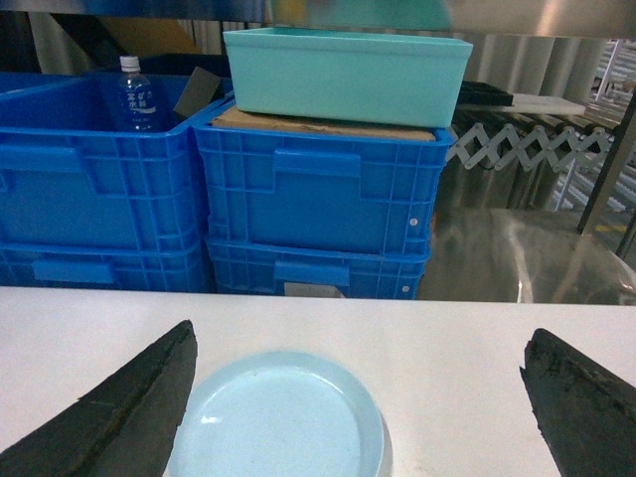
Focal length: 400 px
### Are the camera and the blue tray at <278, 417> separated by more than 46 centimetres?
No

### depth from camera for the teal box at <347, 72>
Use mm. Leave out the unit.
498

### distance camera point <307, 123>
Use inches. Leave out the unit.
21.4

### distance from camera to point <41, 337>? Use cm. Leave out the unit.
44.9

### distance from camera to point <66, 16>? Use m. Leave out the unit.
1.143

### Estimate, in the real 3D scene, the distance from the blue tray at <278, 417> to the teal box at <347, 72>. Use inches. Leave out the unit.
16.0

